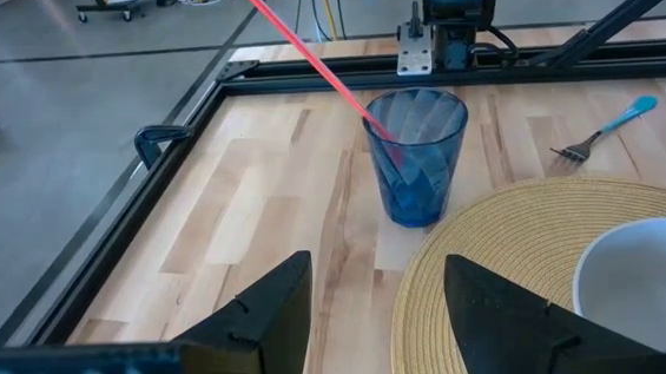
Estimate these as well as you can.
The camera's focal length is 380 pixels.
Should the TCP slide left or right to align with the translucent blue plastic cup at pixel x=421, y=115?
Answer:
right
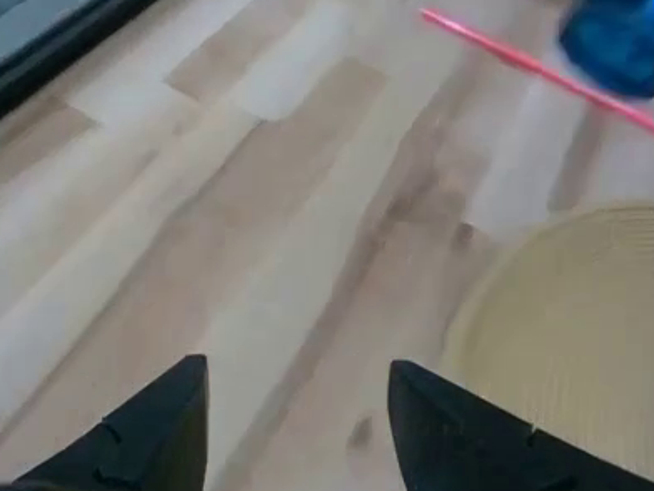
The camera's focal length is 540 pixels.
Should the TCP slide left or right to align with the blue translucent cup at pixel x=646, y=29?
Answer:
right
